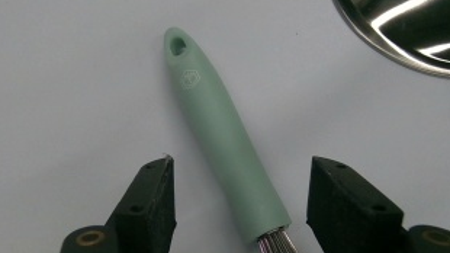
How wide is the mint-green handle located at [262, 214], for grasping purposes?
2.2 cm
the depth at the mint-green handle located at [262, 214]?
13.3 cm
